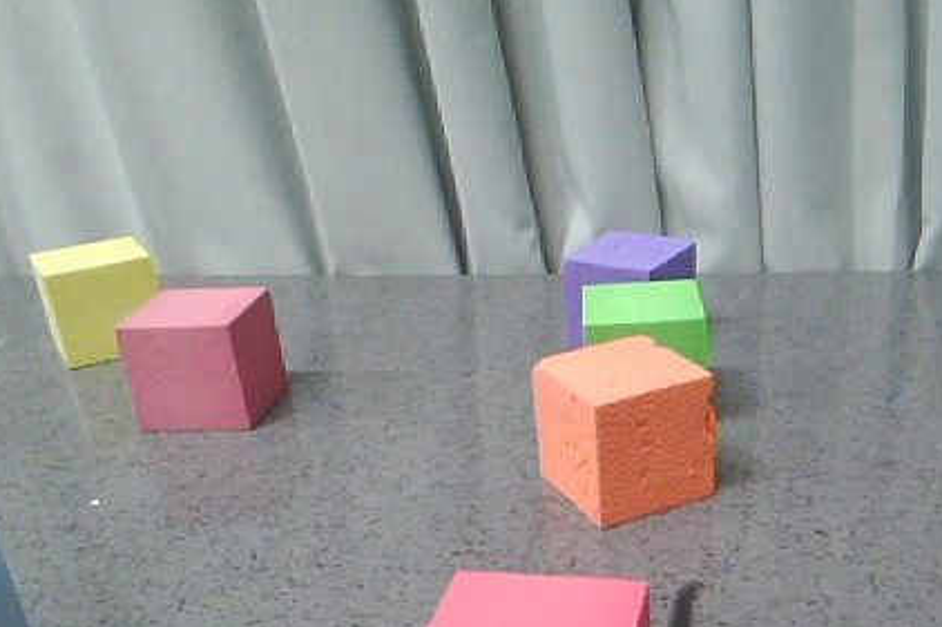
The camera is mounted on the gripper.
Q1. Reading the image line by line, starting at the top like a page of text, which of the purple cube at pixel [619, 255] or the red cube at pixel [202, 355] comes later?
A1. the red cube

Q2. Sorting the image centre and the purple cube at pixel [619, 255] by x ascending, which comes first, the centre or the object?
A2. the centre

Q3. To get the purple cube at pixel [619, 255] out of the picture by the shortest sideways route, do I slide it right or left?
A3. right

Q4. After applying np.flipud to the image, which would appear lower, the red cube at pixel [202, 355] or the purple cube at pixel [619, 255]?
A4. the purple cube

